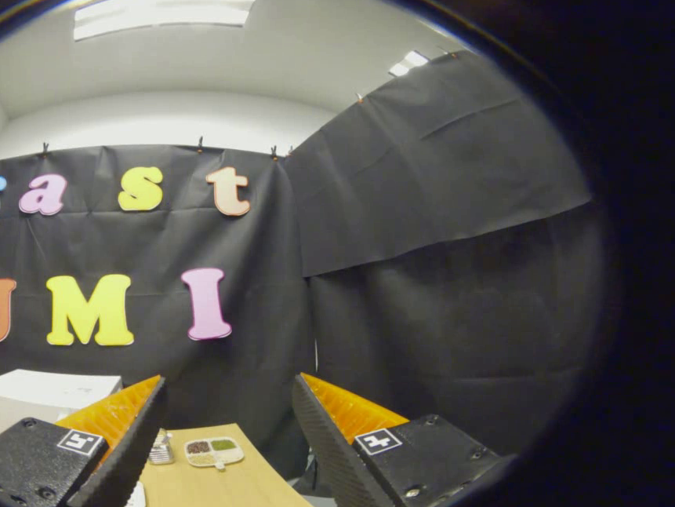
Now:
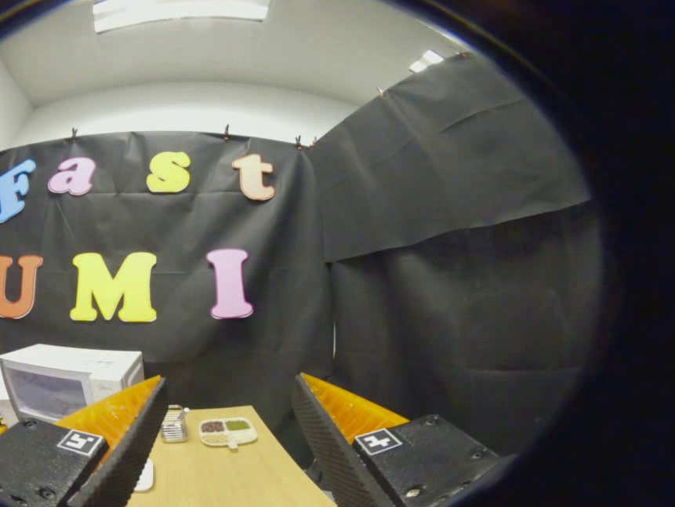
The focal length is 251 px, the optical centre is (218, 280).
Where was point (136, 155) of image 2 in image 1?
[108, 171]
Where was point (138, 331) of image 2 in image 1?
[115, 355]
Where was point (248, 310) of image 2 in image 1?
[226, 330]
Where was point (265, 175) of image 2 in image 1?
[240, 189]
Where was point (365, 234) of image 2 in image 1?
[344, 248]
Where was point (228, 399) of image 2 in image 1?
[212, 419]
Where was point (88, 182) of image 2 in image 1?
[59, 201]
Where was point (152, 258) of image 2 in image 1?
[126, 280]
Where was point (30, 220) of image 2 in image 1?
[2, 241]
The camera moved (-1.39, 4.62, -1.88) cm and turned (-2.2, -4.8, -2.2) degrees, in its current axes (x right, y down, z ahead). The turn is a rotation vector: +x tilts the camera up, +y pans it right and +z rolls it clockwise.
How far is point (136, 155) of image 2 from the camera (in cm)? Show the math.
Match in image 1: (108, 171)
Lens distortion: too large to triangulate
Estimated depth ≈ 94.9 cm
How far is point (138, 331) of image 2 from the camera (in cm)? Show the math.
Match in image 1: (115, 355)
Lens distortion: too large to triangulate
Estimated depth ≈ 87.3 cm
